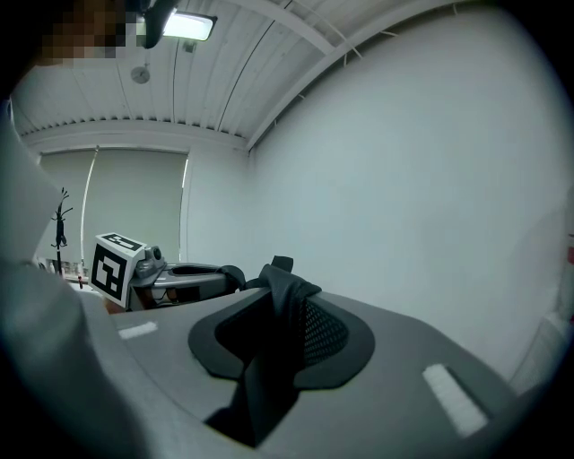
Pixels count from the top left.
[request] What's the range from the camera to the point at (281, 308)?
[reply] 9.4 cm
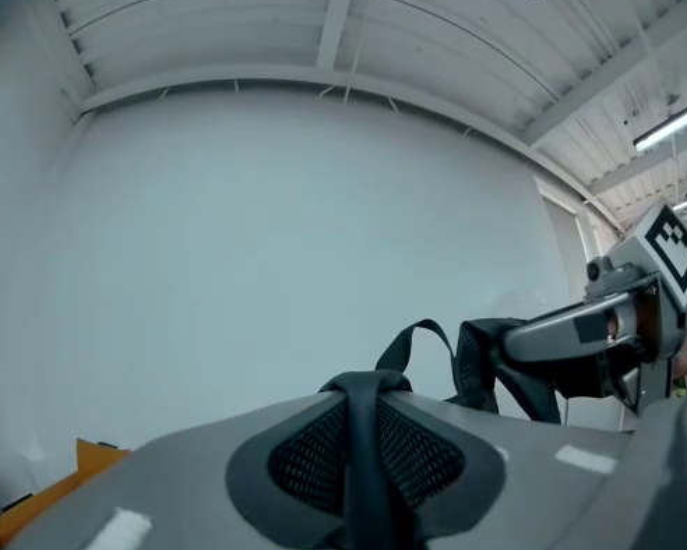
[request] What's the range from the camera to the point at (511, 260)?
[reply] 122.3 cm
